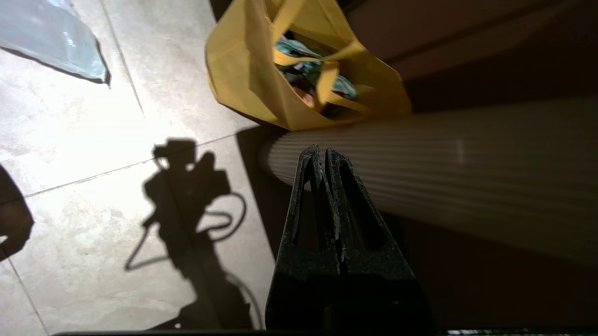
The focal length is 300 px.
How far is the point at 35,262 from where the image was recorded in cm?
57.4

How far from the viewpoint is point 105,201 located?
2.035 ft

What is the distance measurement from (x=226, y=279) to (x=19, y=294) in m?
0.394

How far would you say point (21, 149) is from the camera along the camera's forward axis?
55.6 cm

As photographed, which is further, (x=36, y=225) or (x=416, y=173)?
(x=36, y=225)

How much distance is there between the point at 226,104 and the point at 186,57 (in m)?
0.133

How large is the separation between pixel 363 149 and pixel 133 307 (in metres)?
0.613

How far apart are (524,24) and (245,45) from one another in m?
0.412

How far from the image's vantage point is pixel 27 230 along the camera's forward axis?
566 mm

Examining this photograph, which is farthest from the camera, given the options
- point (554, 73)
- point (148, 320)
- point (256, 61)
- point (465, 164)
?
point (148, 320)

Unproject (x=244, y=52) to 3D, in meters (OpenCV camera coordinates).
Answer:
(-0.099, -0.212, 0.555)

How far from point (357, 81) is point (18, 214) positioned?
707mm

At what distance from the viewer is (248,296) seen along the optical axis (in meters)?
0.779

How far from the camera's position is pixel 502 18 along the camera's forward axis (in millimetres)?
378

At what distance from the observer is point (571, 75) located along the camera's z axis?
33.6cm

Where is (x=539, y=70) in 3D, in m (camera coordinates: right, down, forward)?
(0.292, -0.116, 0.358)

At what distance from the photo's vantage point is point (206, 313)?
73.0 centimetres

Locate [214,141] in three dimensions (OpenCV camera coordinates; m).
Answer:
(-0.198, -0.060, 0.715)

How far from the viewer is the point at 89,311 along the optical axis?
2.031ft

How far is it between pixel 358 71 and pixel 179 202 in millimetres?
485

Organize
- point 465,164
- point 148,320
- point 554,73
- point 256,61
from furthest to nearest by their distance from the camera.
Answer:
point 148,320 > point 256,61 > point 554,73 > point 465,164

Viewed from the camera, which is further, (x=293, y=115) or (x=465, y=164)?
(x=293, y=115)

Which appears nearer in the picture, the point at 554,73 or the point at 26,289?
the point at 554,73
